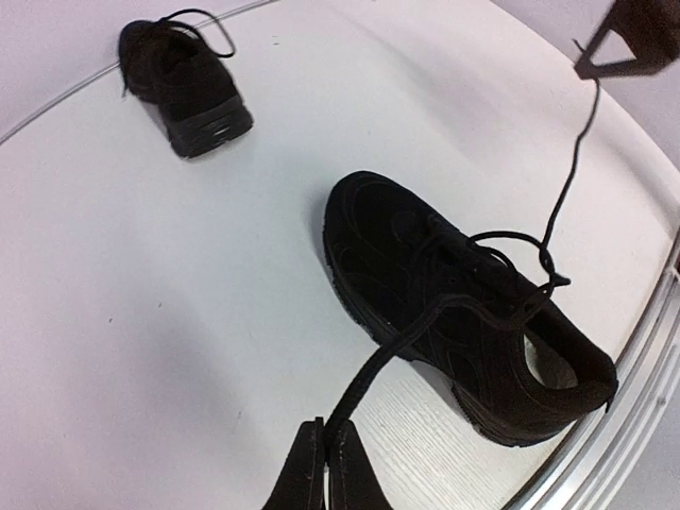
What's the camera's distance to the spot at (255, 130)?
380 mm
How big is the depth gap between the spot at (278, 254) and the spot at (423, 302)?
78 mm
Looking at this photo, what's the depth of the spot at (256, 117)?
389 mm
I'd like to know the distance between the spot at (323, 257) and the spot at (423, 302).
110 mm
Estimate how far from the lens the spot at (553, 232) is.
352 mm
